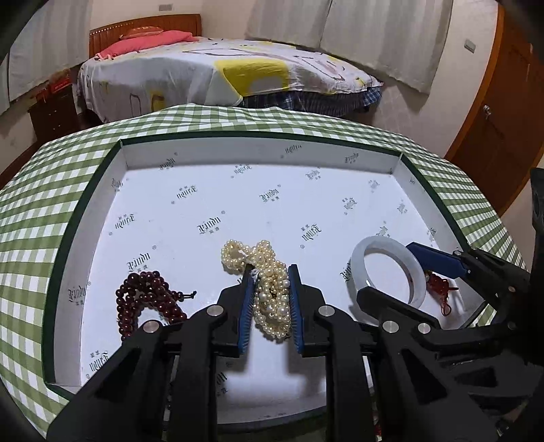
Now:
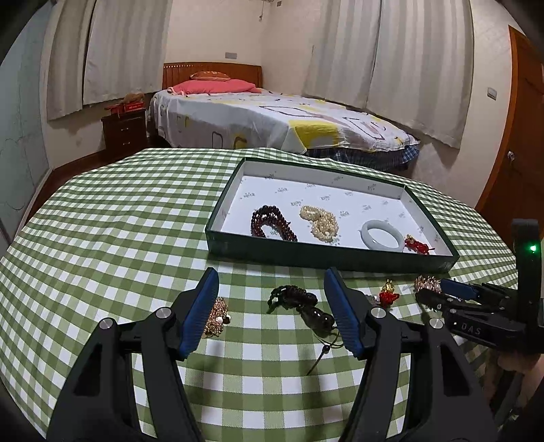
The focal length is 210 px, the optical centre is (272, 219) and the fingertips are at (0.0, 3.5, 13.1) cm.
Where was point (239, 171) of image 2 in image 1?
[110, 170]
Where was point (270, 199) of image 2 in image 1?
[163, 222]
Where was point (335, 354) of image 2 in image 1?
out of view
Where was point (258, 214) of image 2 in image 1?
[128, 292]
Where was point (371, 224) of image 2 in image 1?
[368, 246]
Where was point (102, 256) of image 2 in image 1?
out of view
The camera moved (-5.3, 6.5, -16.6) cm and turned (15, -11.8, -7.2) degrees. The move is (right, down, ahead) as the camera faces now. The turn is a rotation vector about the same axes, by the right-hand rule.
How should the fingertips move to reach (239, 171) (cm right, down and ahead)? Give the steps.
Match in image 1: (110, 170)
Lens distortion: too large to triangulate
Depth ≈ 34.0 cm
Right of the camera ≈ -5.4 cm
Down from the camera ≈ -8.0 cm
Offset = (right, down, depth) − fingertips = (-5.4, -8.0, 34.0) − (0.0, 3.5, 13.1) = (-5.4, -11.5, 20.9) cm
Would the fingertips close on that exact spot? no
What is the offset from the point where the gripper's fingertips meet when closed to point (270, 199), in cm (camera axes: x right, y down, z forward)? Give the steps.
Match in image 1: (163, 222)
Lens distortion: large, but it has little effect on this depth
Without the rotation = (163, 222) rotated by (-15, 11.8, 7.2) degrees = (208, 265)
Shift in y = 265 − 199 = 66 px
Pixels from centre = 265 − 219 = 46 px
Depth = (focal length × move down − pixels from centre × move ahead) ÷ shift = (210 × 6.5 − 46 × (-16.6)) ÷ 66 = (1365 − (-763.6)) ÷ 66 = 2128.6 ÷ 66 = 32.3 cm
Right of the camera = (x − centre x) × depth ÷ focal length = (270 − 272) × 32.3 ÷ 210 = -0.3 cm
Down from the camera = (y − centre y) × depth ÷ focal length = (199 − 219) × 32.3 ÷ 210 = -3.1 cm
Offset = (right, down, depth) − fingertips = (-0.3, -3.1, 32.3) − (0.0, 3.5, 13.1) = (-0.3, -6.6, 19.2) cm
Would the fingertips close on that exact spot? no
